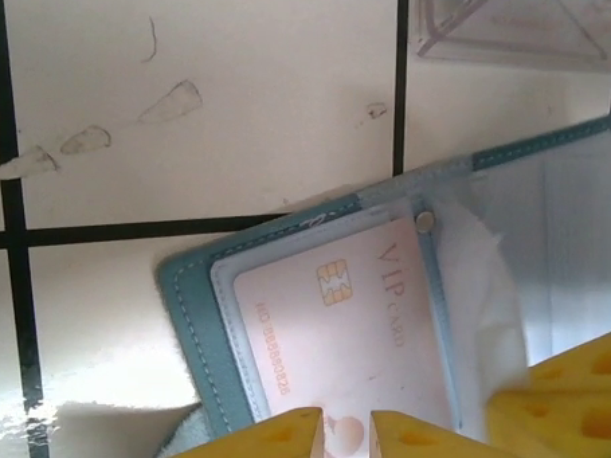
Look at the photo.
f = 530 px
- Looking from the camera, how much further away is the point at (457, 121) than the point at (259, 239)? A rough figure will do.
- 24 millimetres
- Looking from the camera, how much further away is the point at (298, 343) than the point at (598, 411)? A rough figure will do.
- 49 millimetres
- Looking from the camera, how much further away is the pale credit card seen at (343, 333) than the point at (86, 455)? A rough figure will do.
- 21 millimetres
- Looking from the camera, how much further away is the point at (138, 332) than the point at (552, 449)? A rough figure will do.
- 39 millimetres
